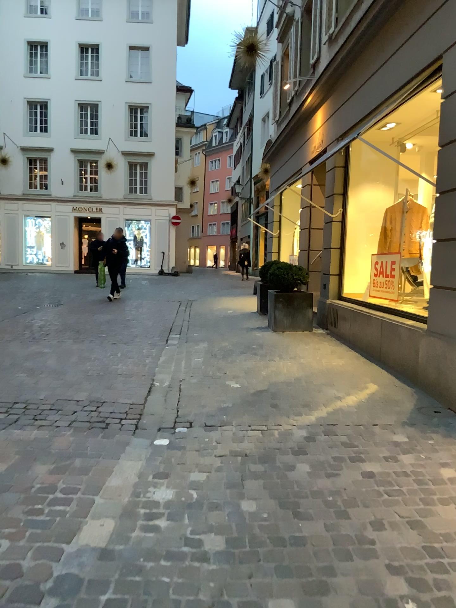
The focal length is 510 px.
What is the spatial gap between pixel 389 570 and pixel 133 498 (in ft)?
3.98

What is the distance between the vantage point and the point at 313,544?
7.03 feet

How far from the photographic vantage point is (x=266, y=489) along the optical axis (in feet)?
8.64

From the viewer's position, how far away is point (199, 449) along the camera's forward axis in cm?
315

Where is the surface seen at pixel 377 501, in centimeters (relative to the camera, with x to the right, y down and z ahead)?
(74, 100, 249)

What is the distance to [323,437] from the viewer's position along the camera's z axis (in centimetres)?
336

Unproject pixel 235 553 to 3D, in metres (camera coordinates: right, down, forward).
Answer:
(0.03, 1.05, 2.07)

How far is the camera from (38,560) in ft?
6.48

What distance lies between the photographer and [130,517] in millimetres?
2318

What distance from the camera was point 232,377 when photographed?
4.78 metres

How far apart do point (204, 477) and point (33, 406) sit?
167cm

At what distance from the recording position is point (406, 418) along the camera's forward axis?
12.2 ft

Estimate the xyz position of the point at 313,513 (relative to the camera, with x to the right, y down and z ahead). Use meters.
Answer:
(0.41, 1.02, 2.39)

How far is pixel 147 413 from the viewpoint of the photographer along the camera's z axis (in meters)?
3.75

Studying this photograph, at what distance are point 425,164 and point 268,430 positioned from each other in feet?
8.84

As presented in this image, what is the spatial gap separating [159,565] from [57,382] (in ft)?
8.93
